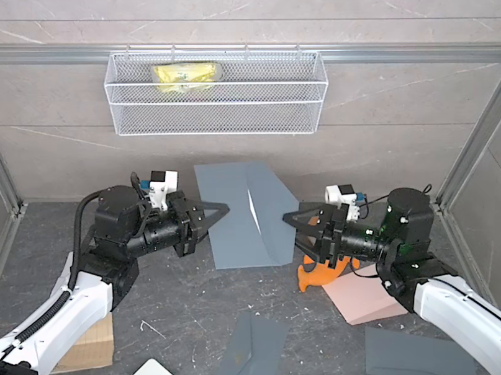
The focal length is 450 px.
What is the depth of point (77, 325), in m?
0.557
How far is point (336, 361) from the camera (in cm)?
94.2
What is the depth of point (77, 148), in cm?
112.9
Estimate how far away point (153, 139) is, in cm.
111.2
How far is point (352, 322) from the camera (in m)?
0.990
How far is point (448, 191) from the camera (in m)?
1.224
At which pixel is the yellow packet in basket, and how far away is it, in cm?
(174, 77), 85.4 cm
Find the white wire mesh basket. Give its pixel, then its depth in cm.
(157, 93), 91.0 cm
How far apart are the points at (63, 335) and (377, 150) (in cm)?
92.3
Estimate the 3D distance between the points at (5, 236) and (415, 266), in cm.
102.3
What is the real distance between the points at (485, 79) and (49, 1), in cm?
93.8
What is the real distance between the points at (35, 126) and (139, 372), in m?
0.637
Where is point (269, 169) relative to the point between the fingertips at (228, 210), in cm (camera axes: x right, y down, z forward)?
7.6, -7.6, 4.8
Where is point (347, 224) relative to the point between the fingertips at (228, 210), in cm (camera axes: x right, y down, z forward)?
19.2, 2.4, -3.1
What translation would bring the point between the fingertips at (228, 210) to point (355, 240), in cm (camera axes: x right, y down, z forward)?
19.9, 5.1, -4.7
